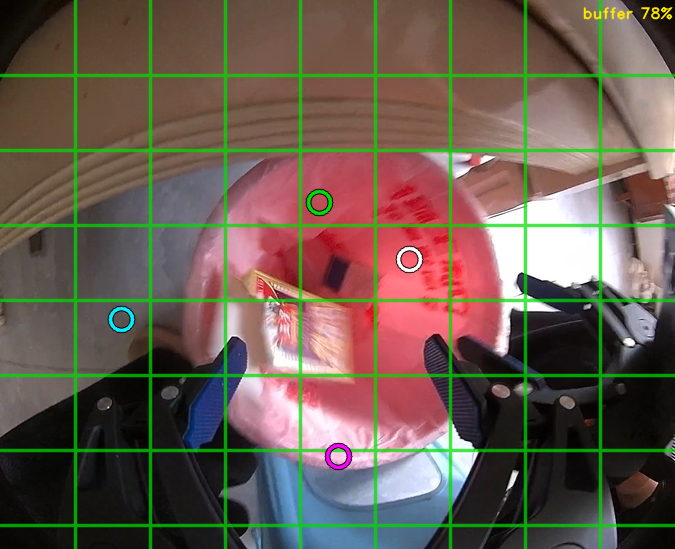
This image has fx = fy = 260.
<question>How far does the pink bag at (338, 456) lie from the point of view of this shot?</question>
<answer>About 15.7 cm.</answer>
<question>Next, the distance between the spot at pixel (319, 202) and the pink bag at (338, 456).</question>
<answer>About 21.7 cm.</answer>
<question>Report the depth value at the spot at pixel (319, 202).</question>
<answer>About 23.6 cm.</answer>
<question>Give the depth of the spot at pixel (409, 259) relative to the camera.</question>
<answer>About 30.3 cm.</answer>
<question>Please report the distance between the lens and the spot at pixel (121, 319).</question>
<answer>About 33.7 cm.</answer>
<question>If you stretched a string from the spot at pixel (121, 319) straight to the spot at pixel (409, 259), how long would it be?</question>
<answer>About 48.1 cm.</answer>
